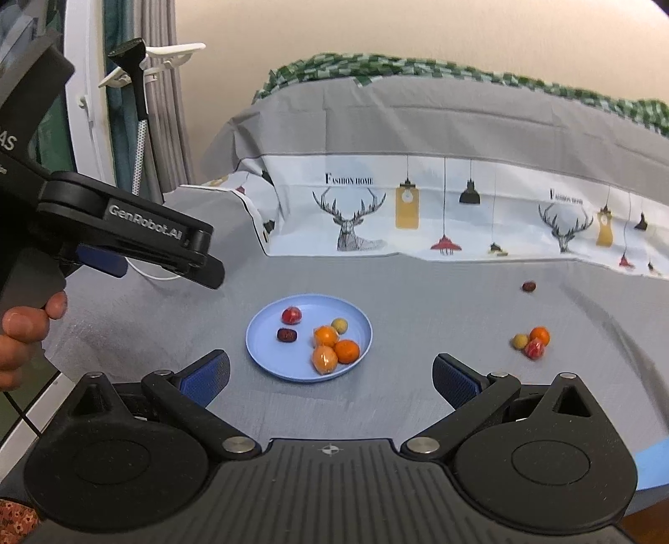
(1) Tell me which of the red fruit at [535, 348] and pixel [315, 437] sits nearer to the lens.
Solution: pixel [315, 437]
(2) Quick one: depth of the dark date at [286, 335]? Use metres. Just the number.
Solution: 0.49
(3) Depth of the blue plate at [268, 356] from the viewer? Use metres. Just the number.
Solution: 0.47
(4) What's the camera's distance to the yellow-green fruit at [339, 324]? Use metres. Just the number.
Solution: 0.51
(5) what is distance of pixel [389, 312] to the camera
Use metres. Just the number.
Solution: 0.56
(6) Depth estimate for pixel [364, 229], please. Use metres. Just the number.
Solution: 0.80
